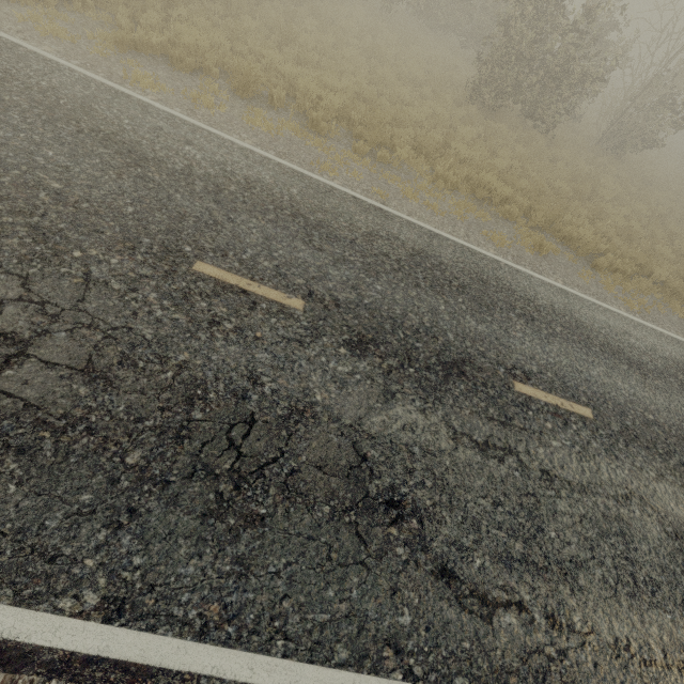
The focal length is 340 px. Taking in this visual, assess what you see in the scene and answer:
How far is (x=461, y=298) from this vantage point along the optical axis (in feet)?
20.3

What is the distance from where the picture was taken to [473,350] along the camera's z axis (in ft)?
18.0

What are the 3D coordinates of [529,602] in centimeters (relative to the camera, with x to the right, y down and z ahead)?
(198, 275, 361)

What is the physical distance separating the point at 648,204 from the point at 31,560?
22.9m

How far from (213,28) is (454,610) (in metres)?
13.3

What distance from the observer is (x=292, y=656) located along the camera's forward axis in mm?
2758

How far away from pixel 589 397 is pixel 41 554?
7.28 meters

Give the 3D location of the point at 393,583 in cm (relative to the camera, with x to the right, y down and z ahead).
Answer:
(50, 231, 327)

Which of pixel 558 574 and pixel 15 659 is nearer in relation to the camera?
pixel 15 659

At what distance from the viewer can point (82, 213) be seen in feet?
14.2

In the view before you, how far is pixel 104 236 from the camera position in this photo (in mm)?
4238

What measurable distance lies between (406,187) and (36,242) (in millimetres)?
7221

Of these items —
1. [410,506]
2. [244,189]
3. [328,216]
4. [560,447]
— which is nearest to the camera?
[410,506]

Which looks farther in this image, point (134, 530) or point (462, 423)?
point (462, 423)

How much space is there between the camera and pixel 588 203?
12.7 m

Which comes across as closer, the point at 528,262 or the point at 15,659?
the point at 15,659

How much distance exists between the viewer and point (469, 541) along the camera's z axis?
12.3 feet

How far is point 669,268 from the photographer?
10.9 meters

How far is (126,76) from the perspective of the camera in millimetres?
6824

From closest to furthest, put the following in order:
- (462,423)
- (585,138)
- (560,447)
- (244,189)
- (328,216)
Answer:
(462,423), (560,447), (244,189), (328,216), (585,138)

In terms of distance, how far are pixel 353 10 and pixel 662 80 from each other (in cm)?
1513

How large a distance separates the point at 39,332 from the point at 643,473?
319 inches

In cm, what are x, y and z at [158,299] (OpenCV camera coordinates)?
(-215, -50, 402)
